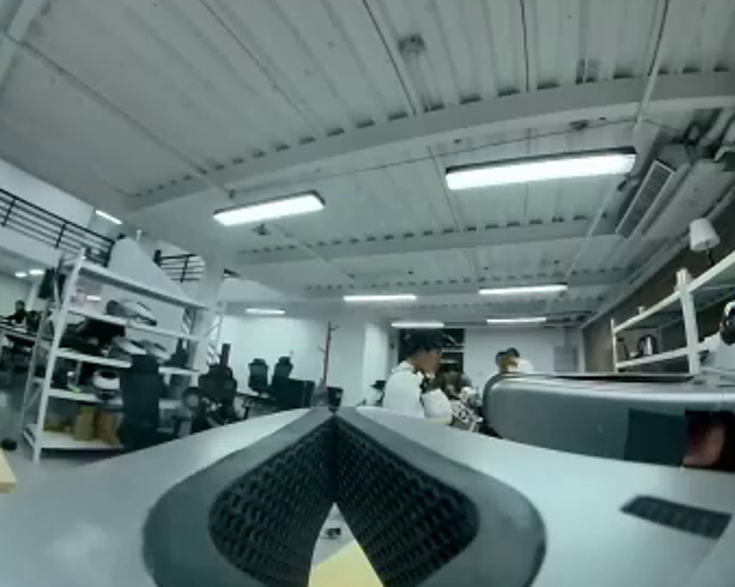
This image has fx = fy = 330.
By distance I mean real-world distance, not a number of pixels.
**What's the length of the vector from the spot at pixel (390, 211) to the spot at pixel (394, 290)?**
It comes to 7.9 ft.

**How far away from the viewer does the spot at pixel (101, 314) sit?**
Roughly 8.2 ft from the viewpoint.

**i need the depth for the spot at pixel (299, 101)**
About 6.1 ft.

**How far into the scene is the spot at pixel (394, 290), counting from the camera?**
Depth: 18.1 ft.

**Depth check: which is nearer the camera, the spot at pixel (220, 216) or the spot at pixel (342, 248)?**
Looks like the spot at pixel (220, 216).

**Do you think the spot at pixel (390, 211) or the spot at pixel (512, 29) is closer to the camera?**
Closer: the spot at pixel (512, 29)

